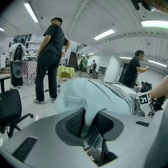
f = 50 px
Distance of the surface at column 121, row 52 from the lens? Report lengths in feet. Tell me briefly. Somewhere near 9.7 feet.
what is distance of the surface at column 87, row 40 to the camera
Report lengths in feet. Tell me briefly. Maybe 10.0 feet.
What's the distance to the surface at column 98, row 54 from the camera position? Report lengths in feet. Tell me briefly. Depth: 15.4 feet.
Give me the range from the camera to the surface at column 85, row 75. Report lengths in feet. Tell me briefly. 14.2 feet from the camera.
camera-to-surface at column 100, row 57 minus camera-to-surface at column 117, row 56? Report lengths in feet. Tell me briefly. The surface at column 100, row 57 sits 2.8 feet further back.
How far does the camera sit from the surface at column 45, row 93? Report lengths in feet. Tell me briefly. That's 4.0 feet.
Next, the distance between the surface at column 100, row 57 and the surface at column 45, row 93. Report lengths in feet. Tell me briefly. About 16.7 feet, straight-line.
